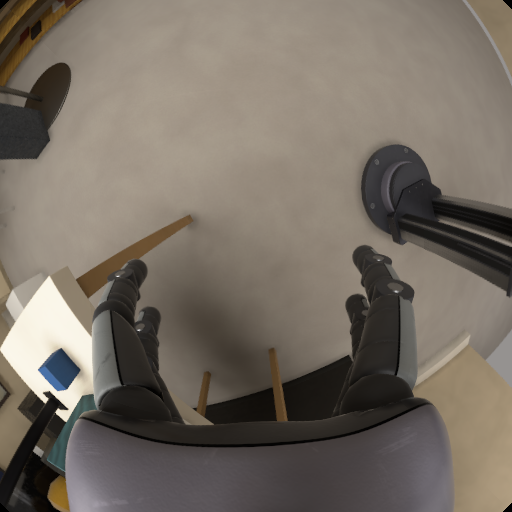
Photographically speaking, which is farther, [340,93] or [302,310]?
[302,310]

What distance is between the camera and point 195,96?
75.7 cm

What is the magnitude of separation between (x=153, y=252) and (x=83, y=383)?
31.44 inches

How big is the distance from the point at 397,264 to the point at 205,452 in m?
1.318

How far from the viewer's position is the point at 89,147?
0.784 meters

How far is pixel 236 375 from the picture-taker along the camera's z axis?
125.8cm

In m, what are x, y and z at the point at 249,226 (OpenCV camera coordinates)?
(-0.029, -0.133, 0.959)

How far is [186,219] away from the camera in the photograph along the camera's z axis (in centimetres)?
85.6

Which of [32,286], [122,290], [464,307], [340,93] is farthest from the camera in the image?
[464,307]

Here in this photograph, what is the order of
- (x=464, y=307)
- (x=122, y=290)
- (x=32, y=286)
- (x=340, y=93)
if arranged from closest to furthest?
(x=122, y=290) < (x=340, y=93) < (x=32, y=286) < (x=464, y=307)

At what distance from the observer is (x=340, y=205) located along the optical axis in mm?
941

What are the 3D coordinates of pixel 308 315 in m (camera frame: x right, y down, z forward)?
(0.288, 0.327, 1.122)

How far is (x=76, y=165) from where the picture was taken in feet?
2.642

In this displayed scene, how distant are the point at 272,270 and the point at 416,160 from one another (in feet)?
3.193

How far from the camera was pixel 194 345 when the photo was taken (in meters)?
1.166

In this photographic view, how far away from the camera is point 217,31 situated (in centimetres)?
63.0

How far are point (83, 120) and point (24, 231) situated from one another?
36.80 inches

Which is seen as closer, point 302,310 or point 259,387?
point 302,310

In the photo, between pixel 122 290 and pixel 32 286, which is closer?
pixel 122 290

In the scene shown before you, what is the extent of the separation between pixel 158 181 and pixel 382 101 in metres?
1.197

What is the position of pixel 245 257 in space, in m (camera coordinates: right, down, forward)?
(-0.049, 0.007, 1.005)

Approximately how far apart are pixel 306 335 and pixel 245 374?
1.600 ft

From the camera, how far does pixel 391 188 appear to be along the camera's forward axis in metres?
0.797
